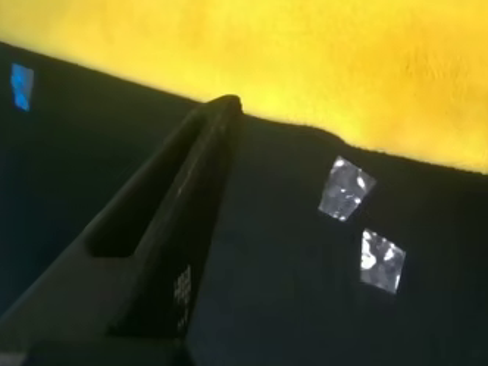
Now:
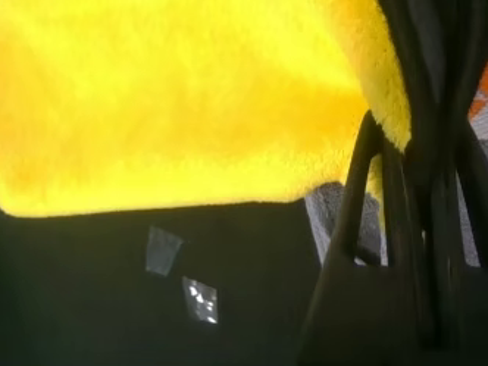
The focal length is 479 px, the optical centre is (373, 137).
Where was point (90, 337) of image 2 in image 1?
[224, 275]
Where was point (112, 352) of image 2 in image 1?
[247, 298]
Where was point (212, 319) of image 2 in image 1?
[388, 289]
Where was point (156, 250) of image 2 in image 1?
[337, 189]
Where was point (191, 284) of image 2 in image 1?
[373, 240]
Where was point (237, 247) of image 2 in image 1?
[451, 206]
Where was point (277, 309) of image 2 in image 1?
[482, 296]
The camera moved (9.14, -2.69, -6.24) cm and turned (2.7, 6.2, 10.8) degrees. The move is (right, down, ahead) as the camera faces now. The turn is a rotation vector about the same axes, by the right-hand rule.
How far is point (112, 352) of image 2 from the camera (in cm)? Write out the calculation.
Same point in image 1: (247, 298)
Lens distortion: small
Without the rotation = (247, 298) rotated by (-2.7, -6.2, -10.8) degrees = (224, 356)
Disparity in x = 224 - 112 = 112 px
Pixels from centre = 224 - 373 = -149 px
Depth = (focal length * move right - pixels from centre * move ahead) / disparity = (479 * 9.14 - (-149) * (-6.24)) / 112 = (4378.06 - 929.76) / 112 = 3448.3 / 112 = 30.8 cm
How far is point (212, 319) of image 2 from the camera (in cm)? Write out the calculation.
Same point in image 1: (388, 289)
Lens distortion: small
Without the rotation = (388, 289) rotated by (-2.7, -6.2, -10.8) degrees = (367, 313)
Disparity in x = 367 - 212 = 155 px
Pixels from centre = 367 - 373 = -6 px
Depth = (focal length * move right - pixels from centre * move ahead) / disparity = (479 * 9.14 - (-6) * (-6.24)) / 155 = (4378.06 - 37.44) / 155 = 4340.62 / 155 = 28.0 cm
